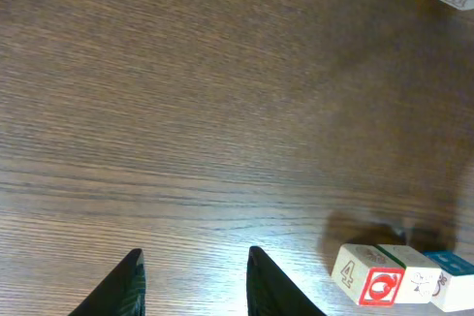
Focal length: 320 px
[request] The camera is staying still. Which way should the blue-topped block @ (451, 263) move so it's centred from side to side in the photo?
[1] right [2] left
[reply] [2] left
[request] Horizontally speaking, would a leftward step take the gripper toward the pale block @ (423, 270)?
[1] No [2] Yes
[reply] [1] No
